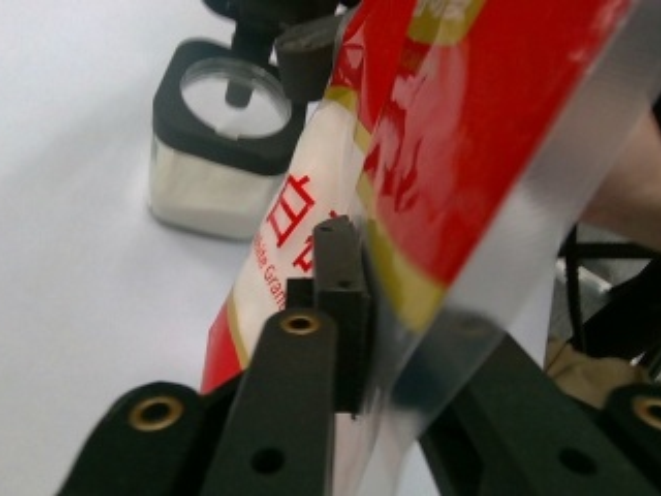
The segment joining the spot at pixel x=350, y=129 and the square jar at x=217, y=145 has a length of 10.4 cm.
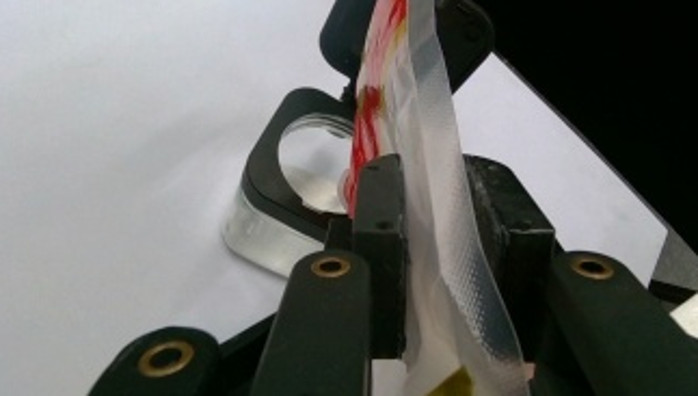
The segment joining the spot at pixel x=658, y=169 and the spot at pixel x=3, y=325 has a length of 121.8 cm.
